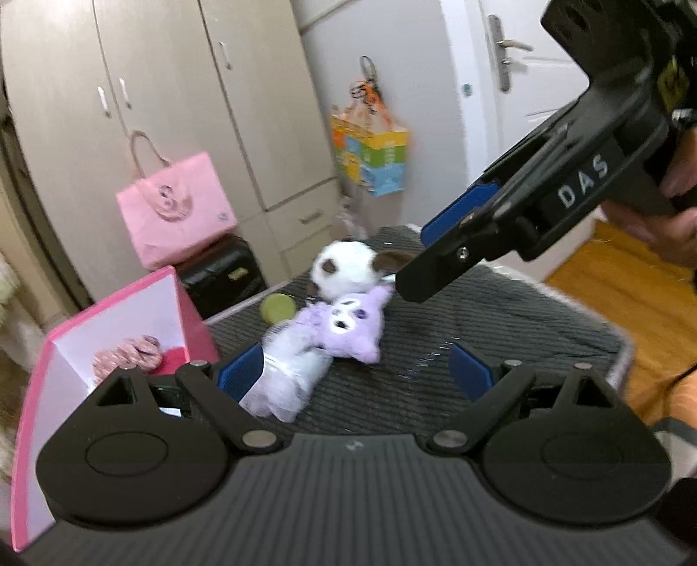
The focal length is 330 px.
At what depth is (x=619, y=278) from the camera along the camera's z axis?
3.577 ft

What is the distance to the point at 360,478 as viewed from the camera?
0.156 feet

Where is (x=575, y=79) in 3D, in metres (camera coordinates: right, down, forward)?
(0.857, -0.730, 0.868)

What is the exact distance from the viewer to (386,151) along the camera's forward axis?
860 mm

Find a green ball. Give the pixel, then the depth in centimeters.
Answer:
[277,307], 35.6 centimeters

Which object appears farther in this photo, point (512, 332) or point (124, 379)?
point (512, 332)

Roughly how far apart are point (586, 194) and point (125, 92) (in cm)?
109.9

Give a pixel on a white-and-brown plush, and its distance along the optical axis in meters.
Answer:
(349,266), 0.340 meters

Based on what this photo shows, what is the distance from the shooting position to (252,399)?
0.255 meters

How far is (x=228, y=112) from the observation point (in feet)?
3.076

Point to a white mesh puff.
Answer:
(283,383)

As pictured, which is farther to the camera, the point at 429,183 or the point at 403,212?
the point at 403,212

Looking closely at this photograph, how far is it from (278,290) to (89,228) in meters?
0.786

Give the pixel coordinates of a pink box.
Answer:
(39, 375)

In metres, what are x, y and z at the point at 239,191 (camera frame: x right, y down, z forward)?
(-0.389, -0.268, 1.060)

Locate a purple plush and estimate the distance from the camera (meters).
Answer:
(349, 329), 0.300 meters

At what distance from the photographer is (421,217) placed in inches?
39.71

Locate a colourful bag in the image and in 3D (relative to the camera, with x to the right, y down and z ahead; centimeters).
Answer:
[370,150], at (5.2, -32.7, 85.8)

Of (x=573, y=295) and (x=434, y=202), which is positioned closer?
(x=434, y=202)

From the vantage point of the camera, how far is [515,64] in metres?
0.699

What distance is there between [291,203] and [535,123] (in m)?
0.915

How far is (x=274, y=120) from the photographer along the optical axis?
105.4 cm

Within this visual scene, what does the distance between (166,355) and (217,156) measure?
2.756 ft
